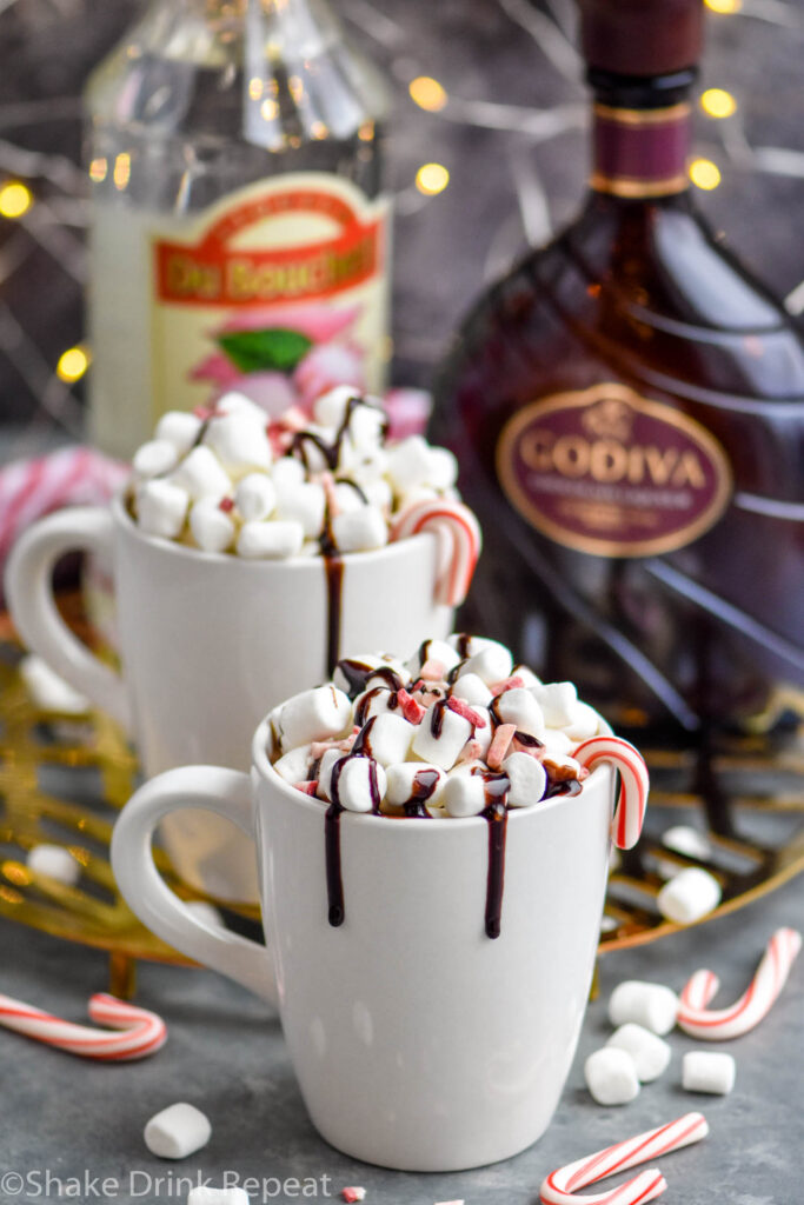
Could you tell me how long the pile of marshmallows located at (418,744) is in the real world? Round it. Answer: 8 cm
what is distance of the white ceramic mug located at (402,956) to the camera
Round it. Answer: 63 cm
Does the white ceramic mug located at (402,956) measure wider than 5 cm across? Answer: Yep
